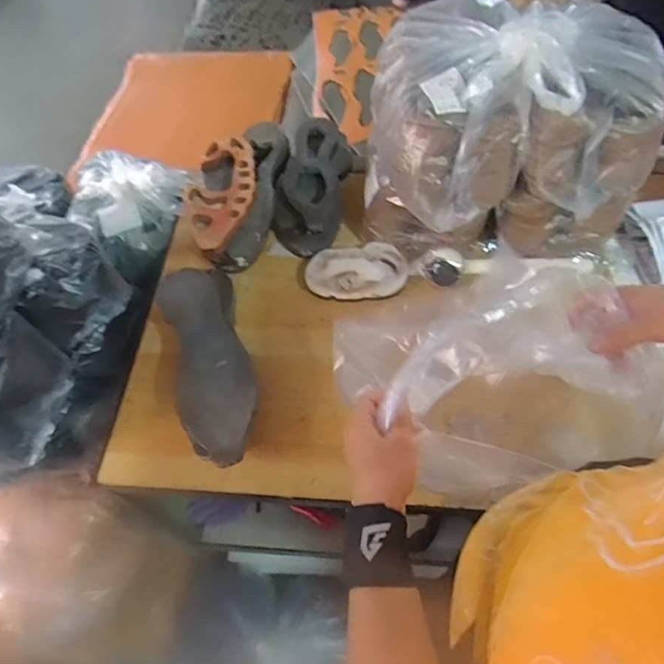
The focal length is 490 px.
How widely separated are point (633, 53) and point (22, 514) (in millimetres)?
1087

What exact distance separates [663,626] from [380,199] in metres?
0.67

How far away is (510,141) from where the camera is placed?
0.66 m

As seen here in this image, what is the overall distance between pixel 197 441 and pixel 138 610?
26.05 inches

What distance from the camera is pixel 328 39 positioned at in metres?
1.81

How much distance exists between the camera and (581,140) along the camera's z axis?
65.3cm

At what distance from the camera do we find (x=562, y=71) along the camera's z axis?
2.083ft

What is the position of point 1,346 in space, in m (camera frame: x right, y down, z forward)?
(-0.394, 0.017, 0.581)

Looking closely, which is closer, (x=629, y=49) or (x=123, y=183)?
(x=629, y=49)

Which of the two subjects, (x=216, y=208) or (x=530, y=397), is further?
(x=216, y=208)

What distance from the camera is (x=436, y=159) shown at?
0.68 m

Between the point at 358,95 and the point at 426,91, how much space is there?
966 millimetres

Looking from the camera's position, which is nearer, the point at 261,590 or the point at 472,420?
the point at 472,420

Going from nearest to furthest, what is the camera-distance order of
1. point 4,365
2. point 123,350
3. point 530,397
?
point 4,365 < point 530,397 < point 123,350

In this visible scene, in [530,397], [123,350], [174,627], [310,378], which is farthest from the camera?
[174,627]

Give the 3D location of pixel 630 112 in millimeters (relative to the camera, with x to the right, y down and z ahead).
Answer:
(390, -287, 652)

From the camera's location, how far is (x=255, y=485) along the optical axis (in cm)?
64.2

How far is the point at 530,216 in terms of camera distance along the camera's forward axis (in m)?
0.75

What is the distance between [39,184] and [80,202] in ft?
0.63

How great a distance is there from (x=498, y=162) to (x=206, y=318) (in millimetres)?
468

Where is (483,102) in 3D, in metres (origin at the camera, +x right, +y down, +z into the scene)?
(0.196, -0.298, 0.644)

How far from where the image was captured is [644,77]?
2.239ft

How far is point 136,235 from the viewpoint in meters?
0.90
